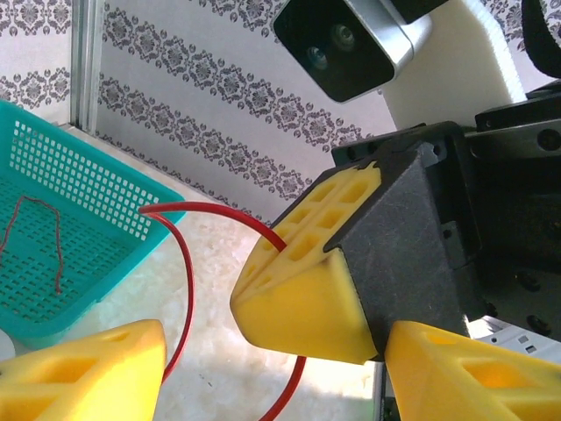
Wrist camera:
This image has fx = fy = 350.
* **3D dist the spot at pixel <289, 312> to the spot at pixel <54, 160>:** 549 mm
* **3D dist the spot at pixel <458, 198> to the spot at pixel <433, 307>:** 35 mm
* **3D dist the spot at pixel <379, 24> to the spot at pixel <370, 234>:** 61 mm
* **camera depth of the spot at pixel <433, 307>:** 96 mm
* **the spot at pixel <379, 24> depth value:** 99 mm
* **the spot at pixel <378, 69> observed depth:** 106 mm
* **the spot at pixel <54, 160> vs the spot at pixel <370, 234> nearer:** the spot at pixel <370, 234>
